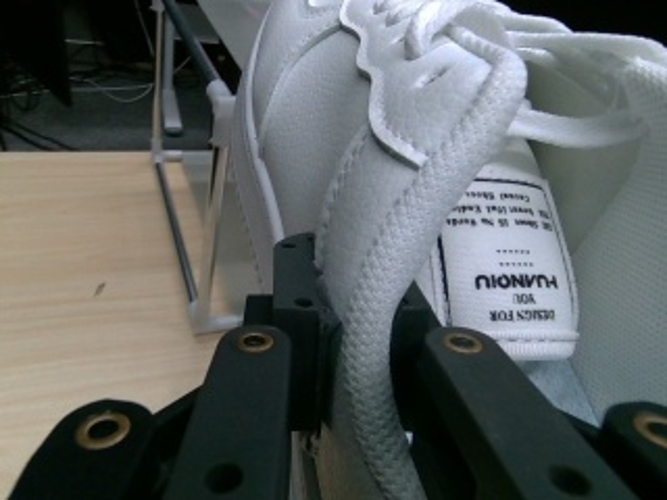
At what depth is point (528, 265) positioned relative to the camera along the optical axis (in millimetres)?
129

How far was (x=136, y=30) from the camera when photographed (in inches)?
76.89

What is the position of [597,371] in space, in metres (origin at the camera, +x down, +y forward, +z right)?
(0.034, 0.134, 0.074)

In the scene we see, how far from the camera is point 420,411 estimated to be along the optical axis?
79 millimetres

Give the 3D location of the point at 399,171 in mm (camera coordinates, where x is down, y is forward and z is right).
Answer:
(-15, 87, 12)

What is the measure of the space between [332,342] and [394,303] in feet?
0.045

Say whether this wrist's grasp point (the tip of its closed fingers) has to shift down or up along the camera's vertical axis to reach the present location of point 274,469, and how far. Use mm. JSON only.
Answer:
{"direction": "down", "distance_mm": 16}

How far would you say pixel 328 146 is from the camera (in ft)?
0.417

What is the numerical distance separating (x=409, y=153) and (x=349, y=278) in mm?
26

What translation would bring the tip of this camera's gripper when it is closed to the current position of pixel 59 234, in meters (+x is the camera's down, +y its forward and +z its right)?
(-0.022, 0.277, -0.250)

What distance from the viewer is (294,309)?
8.0 cm

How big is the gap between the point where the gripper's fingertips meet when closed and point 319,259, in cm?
1.9

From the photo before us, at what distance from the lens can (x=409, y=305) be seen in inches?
3.34

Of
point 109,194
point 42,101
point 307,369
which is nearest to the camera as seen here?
point 307,369

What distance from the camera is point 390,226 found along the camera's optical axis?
8.3 cm

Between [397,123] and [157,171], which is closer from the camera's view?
[397,123]

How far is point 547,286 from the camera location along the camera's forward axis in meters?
0.128

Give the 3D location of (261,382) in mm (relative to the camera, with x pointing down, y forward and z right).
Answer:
(19, 63, -10)

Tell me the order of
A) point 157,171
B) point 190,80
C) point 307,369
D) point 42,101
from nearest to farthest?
point 307,369
point 157,171
point 42,101
point 190,80

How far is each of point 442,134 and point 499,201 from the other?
5.8cm

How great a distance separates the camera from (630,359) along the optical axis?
0.402ft

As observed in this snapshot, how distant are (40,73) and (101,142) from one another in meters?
0.324

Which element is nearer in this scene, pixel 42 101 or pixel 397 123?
pixel 397 123

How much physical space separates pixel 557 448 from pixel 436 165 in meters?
0.048

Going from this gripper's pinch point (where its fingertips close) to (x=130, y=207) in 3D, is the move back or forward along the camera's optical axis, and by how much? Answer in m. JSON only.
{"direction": "forward", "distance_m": 0.329}

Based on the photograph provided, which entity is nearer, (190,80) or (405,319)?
(405,319)

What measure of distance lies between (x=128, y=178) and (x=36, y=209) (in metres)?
0.100
